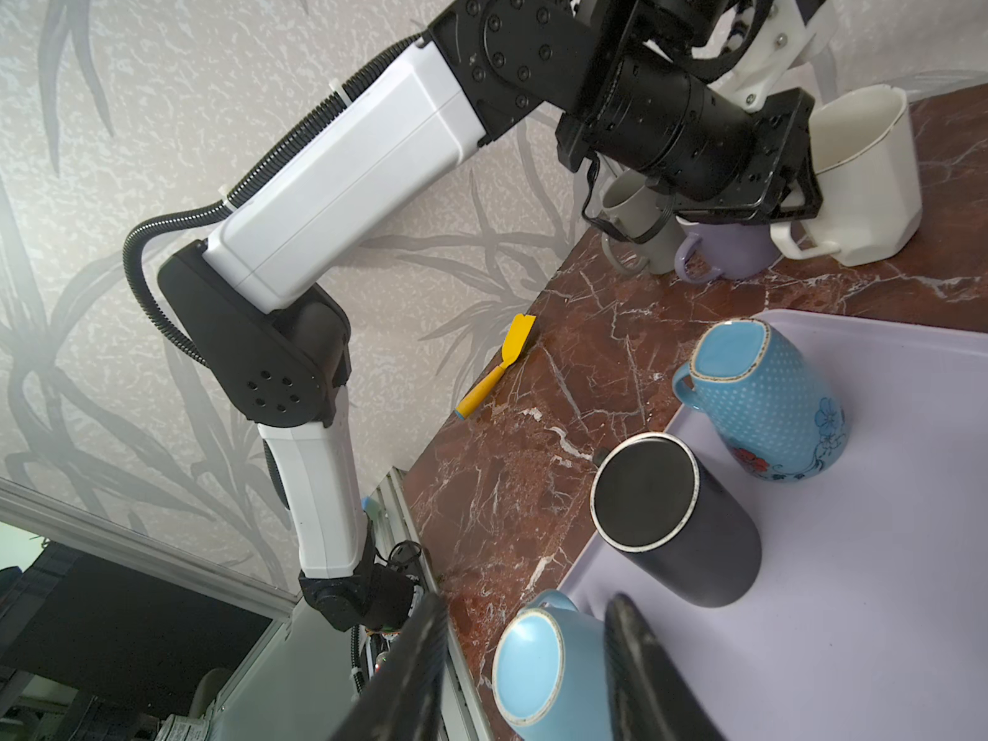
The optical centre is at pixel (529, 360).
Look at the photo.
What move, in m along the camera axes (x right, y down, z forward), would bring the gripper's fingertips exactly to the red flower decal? (0.177, 0.015, 0.216)
